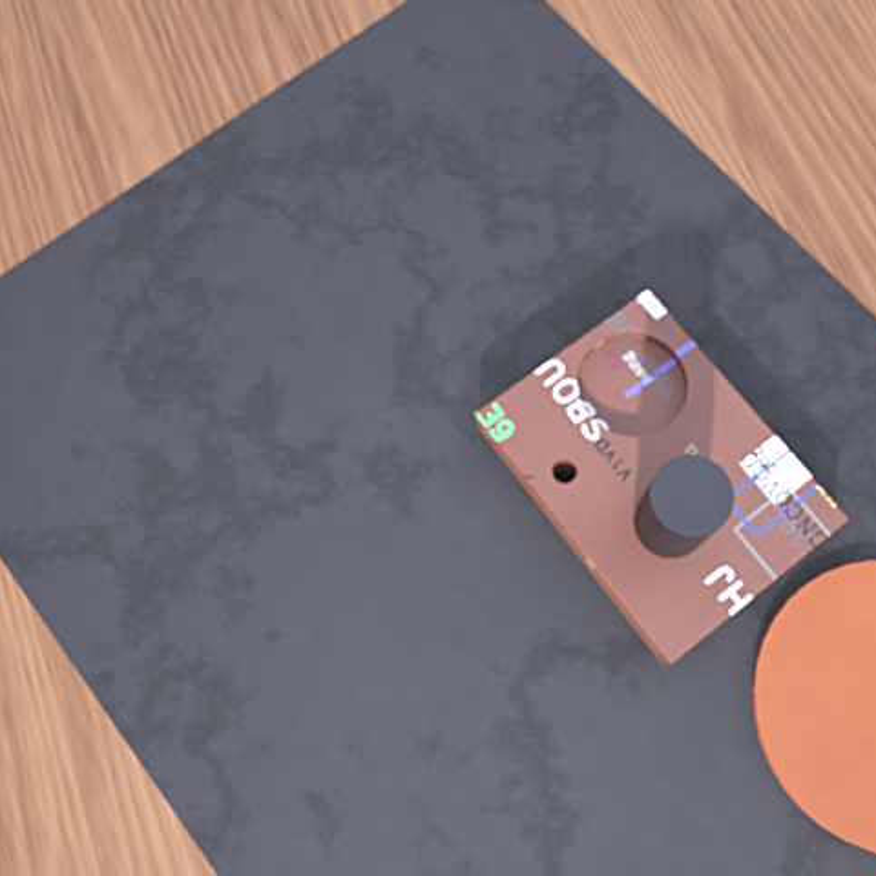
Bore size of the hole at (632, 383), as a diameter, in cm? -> 3.8
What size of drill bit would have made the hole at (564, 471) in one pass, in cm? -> 0.8
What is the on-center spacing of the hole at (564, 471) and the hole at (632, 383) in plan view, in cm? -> 3.9
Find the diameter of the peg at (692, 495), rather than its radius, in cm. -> 2.4
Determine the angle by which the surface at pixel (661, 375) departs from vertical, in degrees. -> 90
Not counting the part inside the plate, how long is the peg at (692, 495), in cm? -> 3.9
